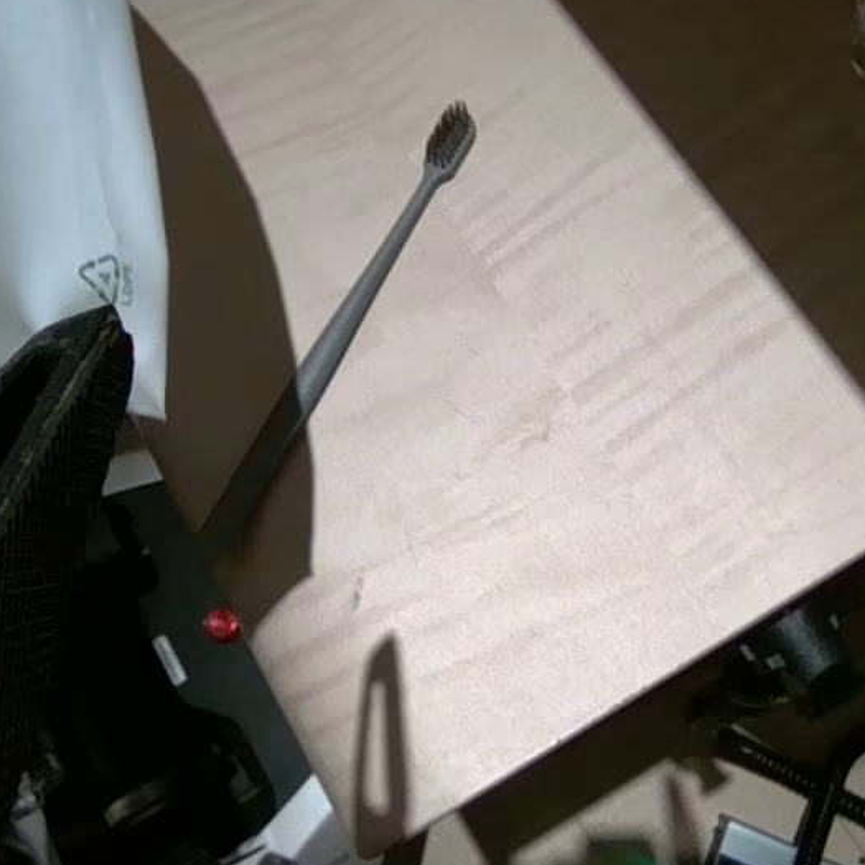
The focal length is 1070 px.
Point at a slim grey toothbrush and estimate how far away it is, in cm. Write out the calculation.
Pixel: (453, 134)
Edges: (211, 551), (467, 111)
Size in the image = sqrt((467 - 211)^2 + (551 - 111)^2) = 509 px
Physical size: about 17.2 cm
Depth = focal length * physical size / size in the image = 1070 * 17.2 / 509 = 36.2 cm
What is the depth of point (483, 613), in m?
0.331
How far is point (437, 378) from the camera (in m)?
0.355
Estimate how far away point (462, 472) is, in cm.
34.5
